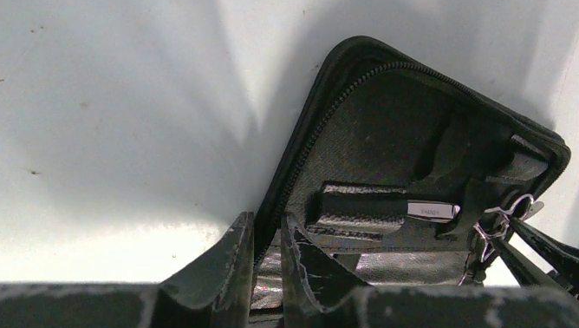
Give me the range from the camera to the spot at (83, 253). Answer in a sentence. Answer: Looking through the camera, the spot at (83, 253) is about 11.9 cm away.
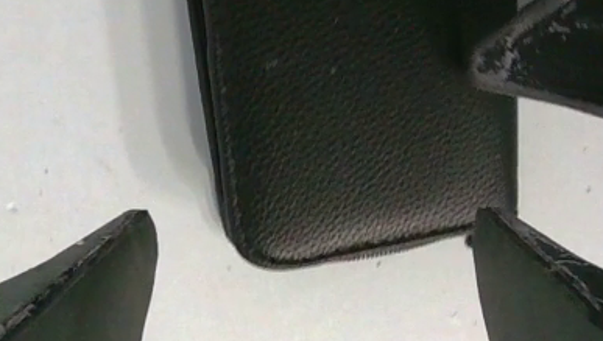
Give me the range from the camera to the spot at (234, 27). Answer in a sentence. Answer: Looking through the camera, the spot at (234, 27) is about 19.9 cm away.
